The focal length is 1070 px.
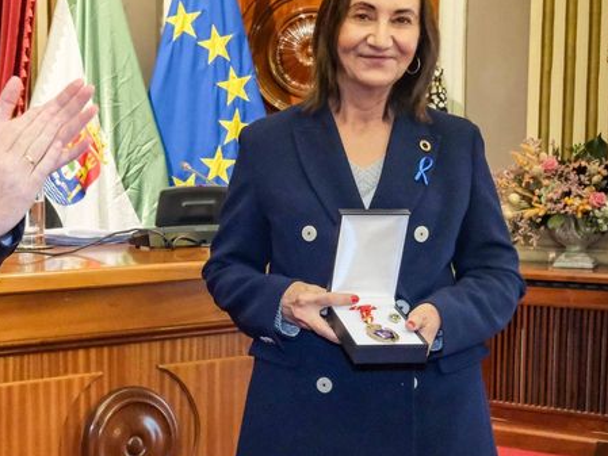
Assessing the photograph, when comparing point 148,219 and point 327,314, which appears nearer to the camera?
point 327,314

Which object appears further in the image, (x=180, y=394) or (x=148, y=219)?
(x=148, y=219)

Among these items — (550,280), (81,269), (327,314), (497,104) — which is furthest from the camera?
(497,104)

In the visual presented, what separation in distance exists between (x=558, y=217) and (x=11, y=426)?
8.43ft

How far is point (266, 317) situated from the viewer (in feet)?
5.27

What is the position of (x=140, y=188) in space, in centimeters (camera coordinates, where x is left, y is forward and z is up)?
(66, 427, 16)

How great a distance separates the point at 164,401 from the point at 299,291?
78 cm

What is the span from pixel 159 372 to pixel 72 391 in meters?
0.22

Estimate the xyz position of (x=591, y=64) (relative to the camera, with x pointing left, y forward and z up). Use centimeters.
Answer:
(-110, 450, 64)

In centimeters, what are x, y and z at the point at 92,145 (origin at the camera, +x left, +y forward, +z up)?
(81, 407, 32)

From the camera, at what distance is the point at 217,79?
4.43m

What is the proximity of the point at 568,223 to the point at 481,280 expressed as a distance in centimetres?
249

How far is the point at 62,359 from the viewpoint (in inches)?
82.6

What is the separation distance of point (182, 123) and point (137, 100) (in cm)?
21

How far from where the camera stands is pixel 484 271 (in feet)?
5.69

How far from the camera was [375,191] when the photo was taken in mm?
1675

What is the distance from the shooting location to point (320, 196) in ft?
5.47

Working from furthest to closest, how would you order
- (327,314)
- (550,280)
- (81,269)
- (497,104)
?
1. (497,104)
2. (550,280)
3. (81,269)
4. (327,314)

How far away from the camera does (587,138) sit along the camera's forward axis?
4.51 m

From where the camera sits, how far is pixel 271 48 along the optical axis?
478 cm

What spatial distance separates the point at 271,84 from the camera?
4.82m

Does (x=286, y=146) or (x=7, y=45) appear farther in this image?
(x=7, y=45)

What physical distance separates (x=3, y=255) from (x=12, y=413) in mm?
824
